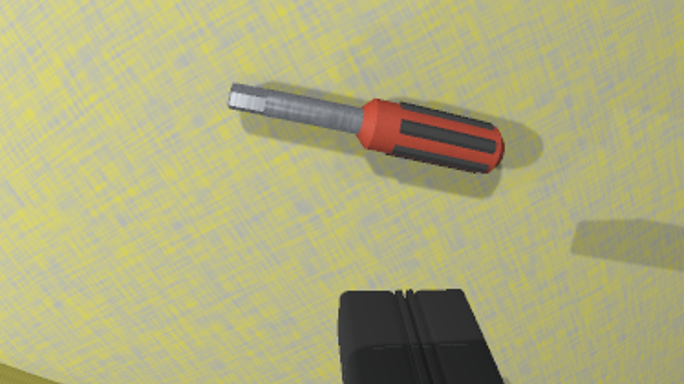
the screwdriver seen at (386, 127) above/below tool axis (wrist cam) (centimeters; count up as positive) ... 2.7
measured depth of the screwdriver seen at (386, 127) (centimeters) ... 14.0
